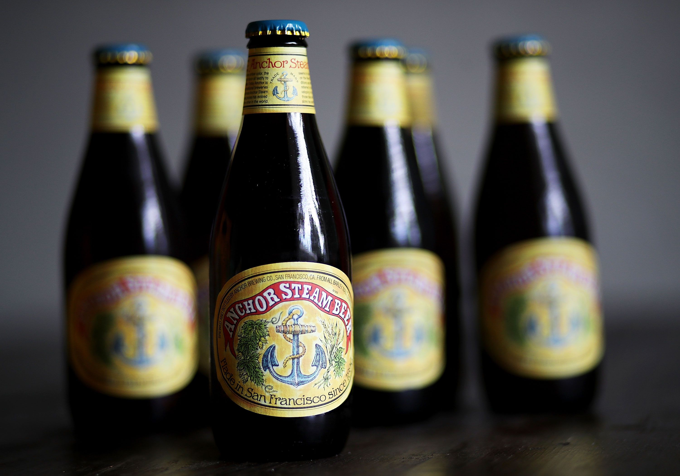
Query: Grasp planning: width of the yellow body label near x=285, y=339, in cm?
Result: 7.5 cm
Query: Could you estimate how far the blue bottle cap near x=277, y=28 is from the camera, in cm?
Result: 61.5 cm
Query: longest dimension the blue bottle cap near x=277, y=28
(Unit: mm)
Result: 31 mm
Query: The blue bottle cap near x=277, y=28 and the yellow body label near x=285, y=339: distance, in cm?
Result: 15.3 cm
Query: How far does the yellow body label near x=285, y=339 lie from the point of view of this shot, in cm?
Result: 60.6 cm
